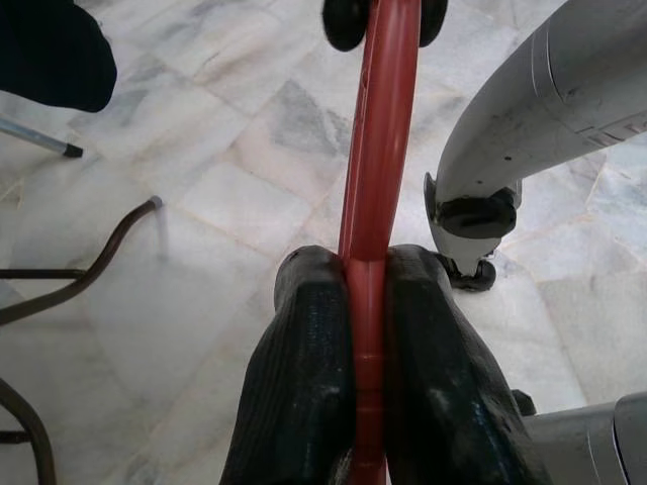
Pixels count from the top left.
Where in the image can you see a red bar? -> 376,172
